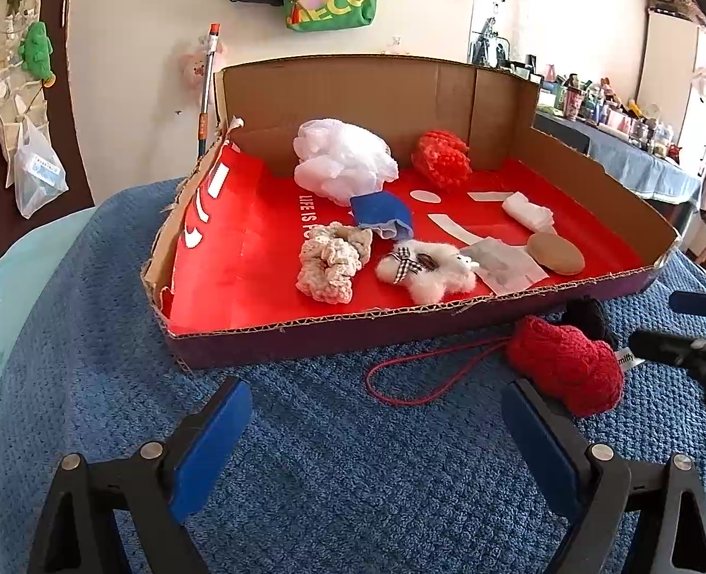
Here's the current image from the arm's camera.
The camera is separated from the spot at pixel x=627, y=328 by 17.9 cm.
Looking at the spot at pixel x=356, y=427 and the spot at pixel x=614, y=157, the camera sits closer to the spot at pixel x=356, y=427.
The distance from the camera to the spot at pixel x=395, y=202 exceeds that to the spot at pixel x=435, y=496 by 14.0 cm.
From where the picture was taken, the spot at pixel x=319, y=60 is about 27.5 cm away.
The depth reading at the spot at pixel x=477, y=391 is 15.2 cm.
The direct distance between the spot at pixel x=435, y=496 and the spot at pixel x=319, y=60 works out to 36.4 cm.
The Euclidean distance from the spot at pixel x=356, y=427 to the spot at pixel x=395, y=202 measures 17.6 cm.
